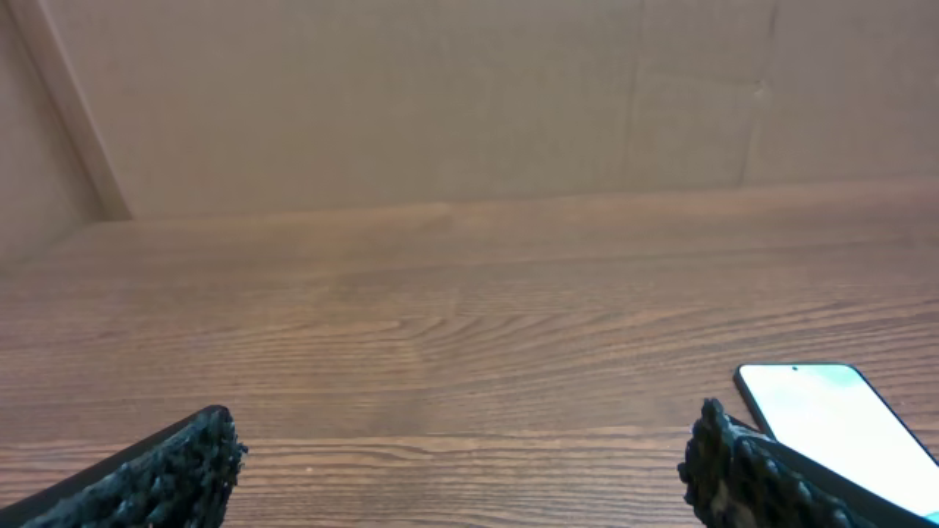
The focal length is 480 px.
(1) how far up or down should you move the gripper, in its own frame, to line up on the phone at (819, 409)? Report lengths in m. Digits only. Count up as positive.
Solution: -0.130
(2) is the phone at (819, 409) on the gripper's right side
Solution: yes
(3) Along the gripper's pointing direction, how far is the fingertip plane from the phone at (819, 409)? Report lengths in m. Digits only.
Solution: 0.145
